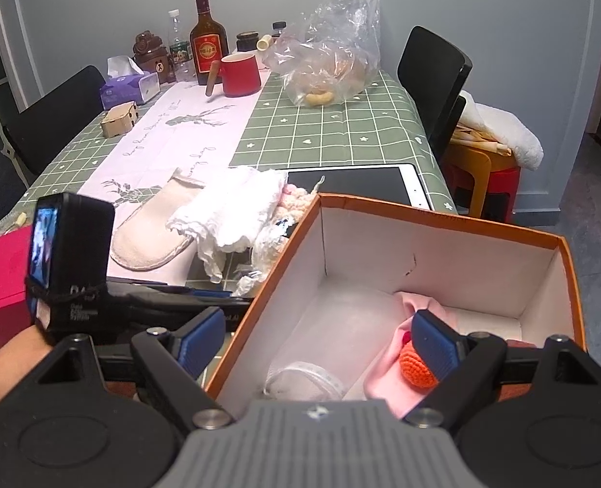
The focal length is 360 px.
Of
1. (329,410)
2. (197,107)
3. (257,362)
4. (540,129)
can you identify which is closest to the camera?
(329,410)

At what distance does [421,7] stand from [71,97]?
103.5 cm

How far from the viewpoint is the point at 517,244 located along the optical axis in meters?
0.257

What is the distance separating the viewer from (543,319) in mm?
249

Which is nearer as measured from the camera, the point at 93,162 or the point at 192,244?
the point at 192,244

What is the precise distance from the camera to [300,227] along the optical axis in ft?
0.885

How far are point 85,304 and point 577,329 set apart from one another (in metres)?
0.287

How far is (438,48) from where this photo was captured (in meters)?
0.685

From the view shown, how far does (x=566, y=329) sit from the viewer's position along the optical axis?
0.648ft

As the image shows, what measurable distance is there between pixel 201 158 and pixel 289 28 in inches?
16.05

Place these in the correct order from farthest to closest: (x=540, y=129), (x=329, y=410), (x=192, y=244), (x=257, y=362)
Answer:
1. (x=540, y=129)
2. (x=192, y=244)
3. (x=257, y=362)
4. (x=329, y=410)

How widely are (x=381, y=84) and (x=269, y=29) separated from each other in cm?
40.5

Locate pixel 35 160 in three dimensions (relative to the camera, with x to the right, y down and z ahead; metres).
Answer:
(-0.636, -0.190, 0.681)

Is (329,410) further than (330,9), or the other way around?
(330,9)

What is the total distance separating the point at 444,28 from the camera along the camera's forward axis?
89.7 centimetres

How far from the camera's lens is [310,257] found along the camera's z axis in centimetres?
30.9

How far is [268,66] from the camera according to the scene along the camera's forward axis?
2.329 feet

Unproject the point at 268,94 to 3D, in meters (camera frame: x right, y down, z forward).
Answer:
(-0.076, -0.345, 0.792)

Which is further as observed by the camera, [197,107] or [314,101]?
[197,107]

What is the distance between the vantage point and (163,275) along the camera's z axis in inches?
15.97

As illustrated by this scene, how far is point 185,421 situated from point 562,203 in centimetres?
198.3

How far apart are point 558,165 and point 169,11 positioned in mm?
1571

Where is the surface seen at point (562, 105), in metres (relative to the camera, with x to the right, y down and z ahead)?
(0.985, -0.514, 1.032)
